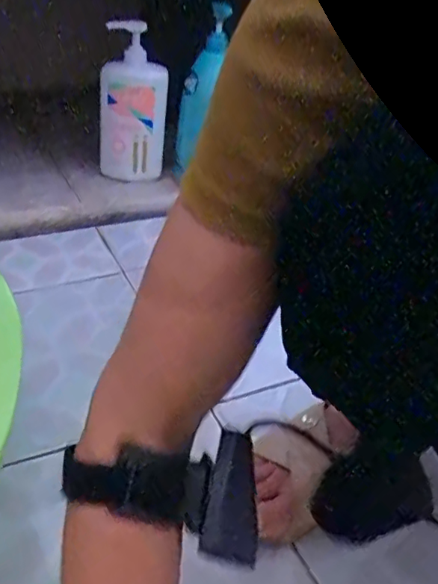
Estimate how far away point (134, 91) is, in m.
0.843
